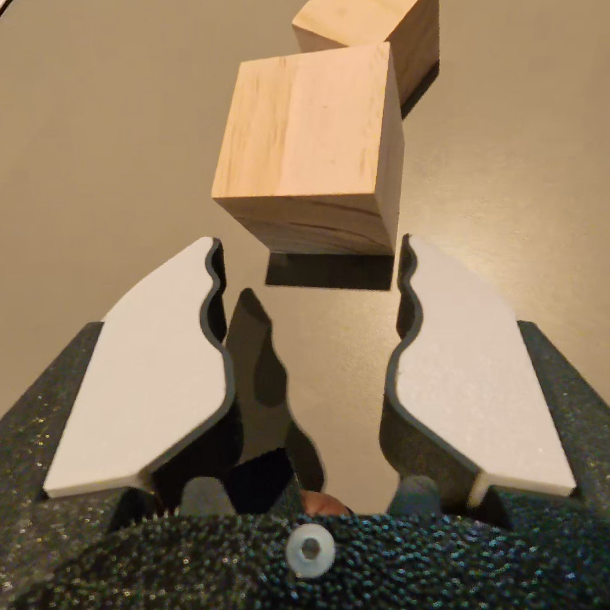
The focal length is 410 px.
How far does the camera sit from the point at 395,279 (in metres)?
0.150

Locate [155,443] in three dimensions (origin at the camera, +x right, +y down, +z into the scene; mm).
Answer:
(-24, 22, 69)

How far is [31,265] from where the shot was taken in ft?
0.686

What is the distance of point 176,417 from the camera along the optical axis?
0.238 ft

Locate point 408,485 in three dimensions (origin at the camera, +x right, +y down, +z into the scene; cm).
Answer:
(1.5, 2.6, 6.3)

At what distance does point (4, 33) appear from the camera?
0.273 m

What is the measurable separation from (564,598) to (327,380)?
103 millimetres

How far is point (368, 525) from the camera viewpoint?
0.055 meters

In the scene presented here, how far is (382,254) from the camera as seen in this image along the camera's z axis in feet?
0.492

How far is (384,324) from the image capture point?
0.484 feet

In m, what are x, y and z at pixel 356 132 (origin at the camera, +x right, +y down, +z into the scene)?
(0.014, -0.051, 0.113)

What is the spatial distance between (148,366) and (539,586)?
0.229 feet

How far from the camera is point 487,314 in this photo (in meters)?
0.094

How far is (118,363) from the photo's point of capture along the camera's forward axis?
0.083 metres
